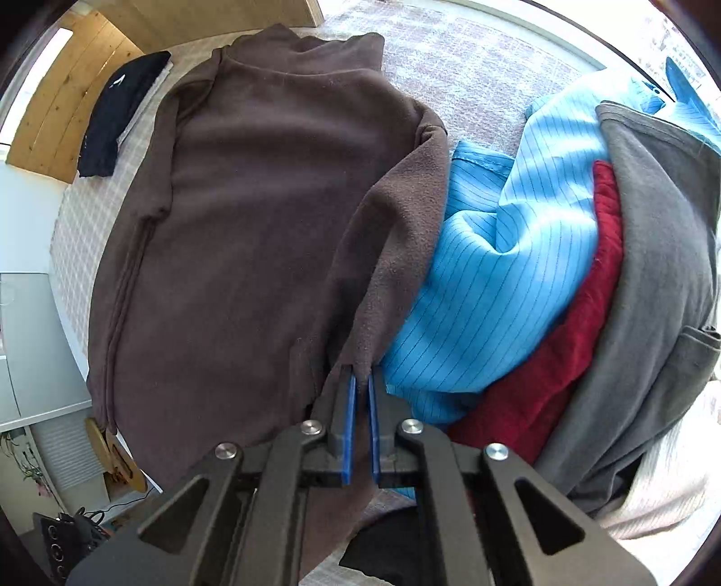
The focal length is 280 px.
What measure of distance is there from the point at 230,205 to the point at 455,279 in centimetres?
16.4

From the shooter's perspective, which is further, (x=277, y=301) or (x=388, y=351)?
(x=277, y=301)

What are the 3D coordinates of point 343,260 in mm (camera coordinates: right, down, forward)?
(-8, -22, 145)

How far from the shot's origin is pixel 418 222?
4.46 inches

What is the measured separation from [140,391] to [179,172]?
0.650ft

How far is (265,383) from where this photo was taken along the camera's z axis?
173 mm

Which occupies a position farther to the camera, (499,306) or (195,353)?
(195,353)

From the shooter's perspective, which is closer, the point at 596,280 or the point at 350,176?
the point at 596,280

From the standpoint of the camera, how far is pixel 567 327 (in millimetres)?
89

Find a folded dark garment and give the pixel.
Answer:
[121, 112]

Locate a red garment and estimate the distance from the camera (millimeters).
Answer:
(554, 352), 93 millimeters

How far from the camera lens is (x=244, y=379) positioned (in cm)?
17.5

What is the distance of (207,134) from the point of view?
0.180 meters

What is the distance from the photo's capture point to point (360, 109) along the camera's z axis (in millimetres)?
163

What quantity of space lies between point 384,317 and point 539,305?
65 millimetres

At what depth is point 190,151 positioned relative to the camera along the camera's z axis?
0.185m

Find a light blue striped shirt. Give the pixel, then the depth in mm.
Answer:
[495,270], 94 mm

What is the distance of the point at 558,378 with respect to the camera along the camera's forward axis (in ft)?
0.293

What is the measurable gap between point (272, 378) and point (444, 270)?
0.127 metres

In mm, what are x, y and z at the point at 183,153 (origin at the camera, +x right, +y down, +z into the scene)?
(-156, -133, 186)
